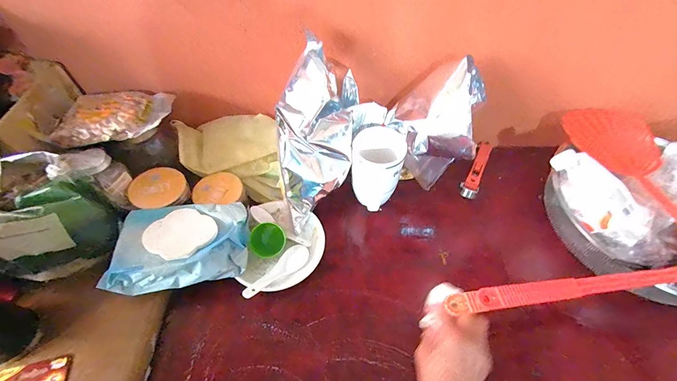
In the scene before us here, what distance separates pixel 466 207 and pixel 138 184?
1.863 feet

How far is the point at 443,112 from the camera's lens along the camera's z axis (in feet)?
1.480

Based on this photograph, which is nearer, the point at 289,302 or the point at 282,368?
the point at 282,368

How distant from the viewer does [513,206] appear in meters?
0.578

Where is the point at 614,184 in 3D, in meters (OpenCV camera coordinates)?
(0.410, -0.009, 0.446)

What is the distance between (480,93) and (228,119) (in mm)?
440

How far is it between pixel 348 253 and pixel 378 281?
0.219 ft

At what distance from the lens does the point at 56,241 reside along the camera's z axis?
40.1 cm

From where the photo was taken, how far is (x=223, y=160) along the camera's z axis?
1.770ft

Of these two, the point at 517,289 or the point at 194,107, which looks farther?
the point at 194,107

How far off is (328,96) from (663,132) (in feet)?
2.160

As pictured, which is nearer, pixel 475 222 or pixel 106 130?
pixel 106 130

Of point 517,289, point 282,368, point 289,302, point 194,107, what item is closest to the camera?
point 517,289

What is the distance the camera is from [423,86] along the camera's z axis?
18.73 inches

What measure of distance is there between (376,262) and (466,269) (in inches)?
5.92

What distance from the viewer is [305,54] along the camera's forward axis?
423 millimetres

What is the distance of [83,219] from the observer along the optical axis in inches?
15.98

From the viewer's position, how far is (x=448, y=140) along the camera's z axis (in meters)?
0.464

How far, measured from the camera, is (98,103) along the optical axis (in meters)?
0.469

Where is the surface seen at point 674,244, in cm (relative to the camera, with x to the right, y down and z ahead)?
(52.0, 8.4, 46.5)

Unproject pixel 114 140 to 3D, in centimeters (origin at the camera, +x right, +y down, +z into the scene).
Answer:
(-33.2, -7.4, 44.7)

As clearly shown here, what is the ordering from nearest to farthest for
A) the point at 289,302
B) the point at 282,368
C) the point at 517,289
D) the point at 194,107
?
the point at 517,289 < the point at 282,368 < the point at 289,302 < the point at 194,107

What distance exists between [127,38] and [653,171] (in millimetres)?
1122
